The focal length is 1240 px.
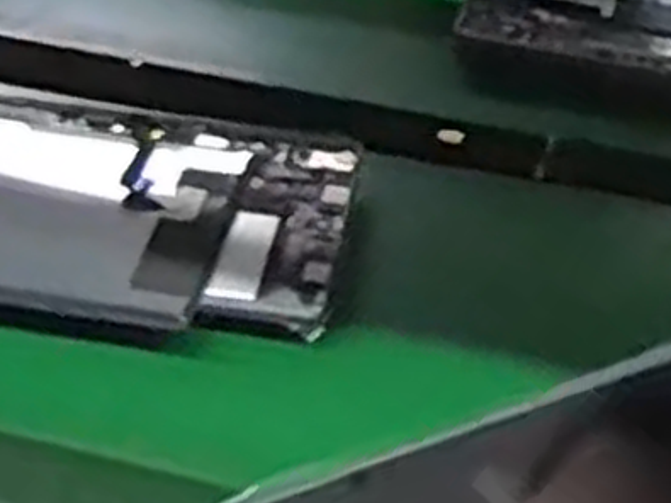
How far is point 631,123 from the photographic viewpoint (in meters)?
0.925

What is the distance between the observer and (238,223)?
767mm

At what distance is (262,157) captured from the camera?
0.811 meters

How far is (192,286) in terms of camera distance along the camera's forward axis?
0.727 metres

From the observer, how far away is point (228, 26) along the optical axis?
1034 millimetres

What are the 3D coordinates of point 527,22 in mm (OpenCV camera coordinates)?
(148, -176, 944)

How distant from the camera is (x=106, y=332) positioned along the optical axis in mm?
718

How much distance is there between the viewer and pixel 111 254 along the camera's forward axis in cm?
74.2

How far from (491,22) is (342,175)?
0.212 m

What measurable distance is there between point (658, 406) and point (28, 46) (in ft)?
1.760

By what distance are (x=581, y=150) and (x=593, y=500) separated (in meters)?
0.264

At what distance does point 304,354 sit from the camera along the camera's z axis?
71.0 centimetres

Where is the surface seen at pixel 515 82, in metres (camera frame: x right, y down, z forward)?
(0.138, -0.130, 0.945)

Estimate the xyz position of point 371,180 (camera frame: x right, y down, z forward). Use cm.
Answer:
(2.4, -4.7, 81.8)

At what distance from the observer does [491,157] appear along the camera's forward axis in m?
0.851

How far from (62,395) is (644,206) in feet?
1.335
